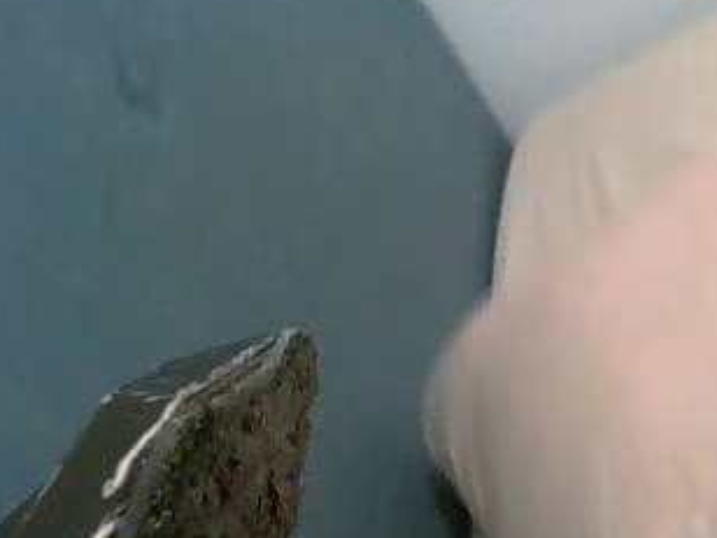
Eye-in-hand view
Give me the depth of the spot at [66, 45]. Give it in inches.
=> 16.3 in.
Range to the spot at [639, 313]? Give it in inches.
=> 13.5 in.
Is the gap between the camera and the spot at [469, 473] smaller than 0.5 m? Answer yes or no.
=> Yes.
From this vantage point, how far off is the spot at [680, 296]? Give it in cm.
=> 33.2 cm.
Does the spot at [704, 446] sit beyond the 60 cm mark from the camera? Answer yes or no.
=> No.
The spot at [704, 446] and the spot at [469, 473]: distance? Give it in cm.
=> 14.6 cm.
